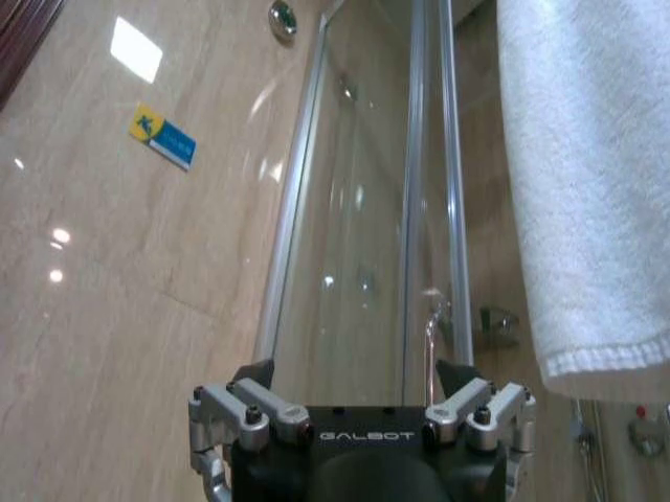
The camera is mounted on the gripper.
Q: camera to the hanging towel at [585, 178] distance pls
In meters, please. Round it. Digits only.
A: 0.34
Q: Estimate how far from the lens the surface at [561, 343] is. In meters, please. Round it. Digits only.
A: 0.31
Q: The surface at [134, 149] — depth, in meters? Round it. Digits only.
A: 0.66
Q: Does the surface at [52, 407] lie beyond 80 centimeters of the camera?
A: no
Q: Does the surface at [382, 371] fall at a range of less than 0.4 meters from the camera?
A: no
